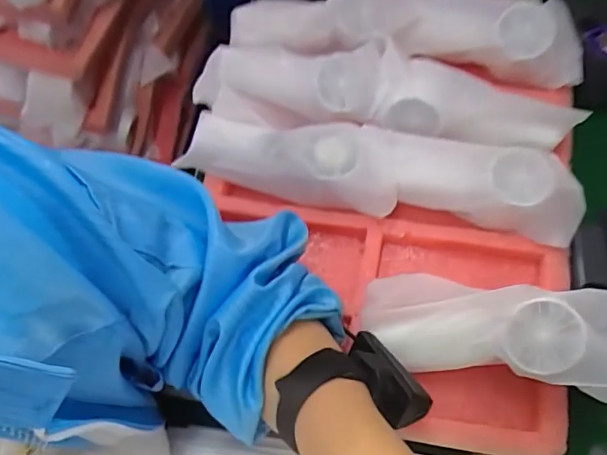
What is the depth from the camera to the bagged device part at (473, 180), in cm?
41.6
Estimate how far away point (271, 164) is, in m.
0.419
